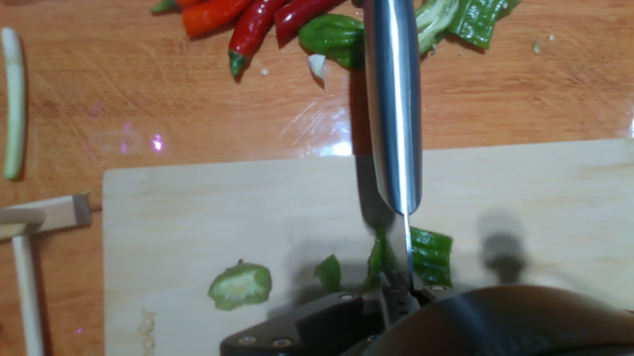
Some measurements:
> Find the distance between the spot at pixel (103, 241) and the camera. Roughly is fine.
11 inches.
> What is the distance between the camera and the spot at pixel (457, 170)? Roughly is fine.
11 inches.
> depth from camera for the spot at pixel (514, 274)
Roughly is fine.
11 inches.
